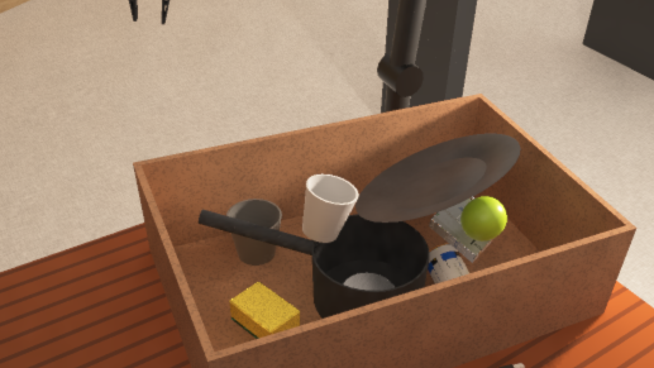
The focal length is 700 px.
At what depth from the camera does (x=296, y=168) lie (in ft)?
3.779

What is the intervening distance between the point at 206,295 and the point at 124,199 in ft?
5.426

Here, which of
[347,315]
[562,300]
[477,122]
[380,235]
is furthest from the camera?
[477,122]

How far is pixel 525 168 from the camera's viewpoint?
1136 mm

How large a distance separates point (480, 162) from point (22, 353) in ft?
2.339

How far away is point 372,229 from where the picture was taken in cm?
108.2

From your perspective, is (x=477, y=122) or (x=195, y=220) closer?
(x=195, y=220)

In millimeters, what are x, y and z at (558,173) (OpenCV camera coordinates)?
(356, -16, 1058)

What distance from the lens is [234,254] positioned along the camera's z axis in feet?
3.707

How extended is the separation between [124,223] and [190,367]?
1.638 m

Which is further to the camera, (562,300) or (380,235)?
(380,235)

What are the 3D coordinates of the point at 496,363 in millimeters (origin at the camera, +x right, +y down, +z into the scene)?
(238, 252, 956)

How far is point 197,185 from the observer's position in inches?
43.10

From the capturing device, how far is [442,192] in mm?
1038

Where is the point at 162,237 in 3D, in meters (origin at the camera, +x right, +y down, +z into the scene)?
(-0.209, 0.068, 0.907)

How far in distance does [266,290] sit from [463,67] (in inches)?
70.99

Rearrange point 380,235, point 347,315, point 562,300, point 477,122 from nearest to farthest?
point 347,315 → point 562,300 → point 380,235 → point 477,122

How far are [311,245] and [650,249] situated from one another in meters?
1.842

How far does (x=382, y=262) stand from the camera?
1113 mm

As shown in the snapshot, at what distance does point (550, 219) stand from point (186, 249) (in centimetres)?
58.7

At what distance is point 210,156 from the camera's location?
107.4 cm

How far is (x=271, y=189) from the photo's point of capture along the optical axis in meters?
1.155
